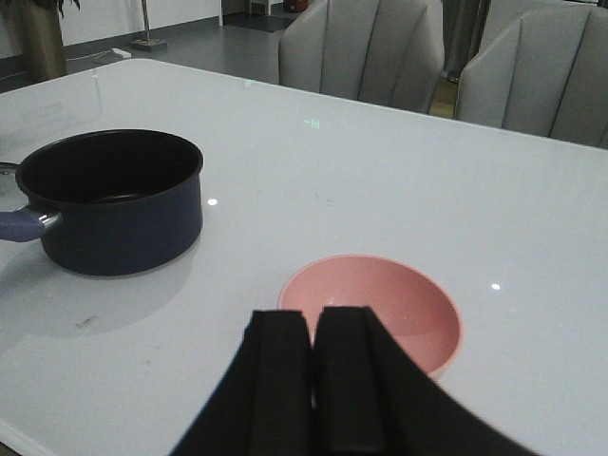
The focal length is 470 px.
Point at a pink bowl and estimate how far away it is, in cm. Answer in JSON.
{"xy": [412, 308], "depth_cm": 39.2}
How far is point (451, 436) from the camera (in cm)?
6.7
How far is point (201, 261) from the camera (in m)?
0.48
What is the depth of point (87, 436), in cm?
31.5
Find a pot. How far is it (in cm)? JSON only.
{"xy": [112, 209], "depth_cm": 40.3}
